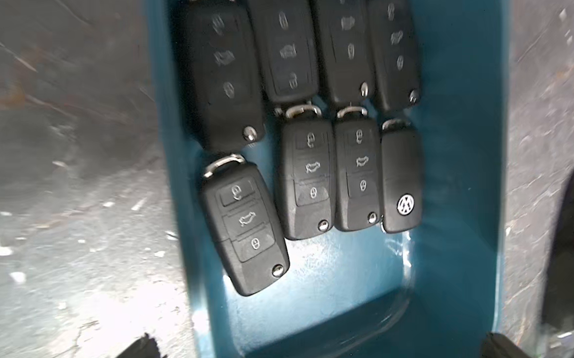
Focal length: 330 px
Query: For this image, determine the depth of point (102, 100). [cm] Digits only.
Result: 15.7
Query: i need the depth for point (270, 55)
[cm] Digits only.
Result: 16.1
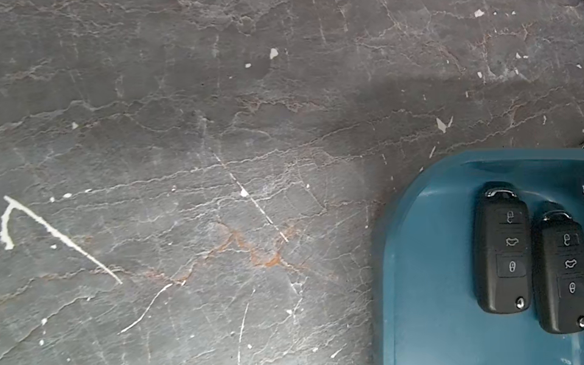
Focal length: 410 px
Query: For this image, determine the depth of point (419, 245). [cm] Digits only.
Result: 24.0
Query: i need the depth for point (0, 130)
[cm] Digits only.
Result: 23.2
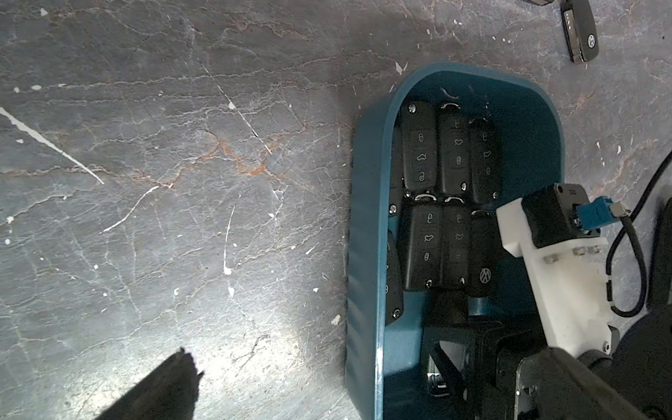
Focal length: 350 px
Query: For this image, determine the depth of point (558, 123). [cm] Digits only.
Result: 24.6
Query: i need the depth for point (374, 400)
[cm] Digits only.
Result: 20.0
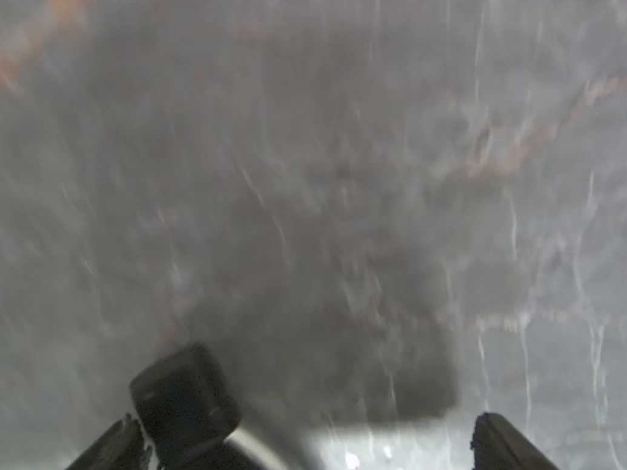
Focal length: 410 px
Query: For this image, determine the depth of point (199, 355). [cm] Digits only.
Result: 9.6
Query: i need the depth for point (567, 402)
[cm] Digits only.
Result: 10.5
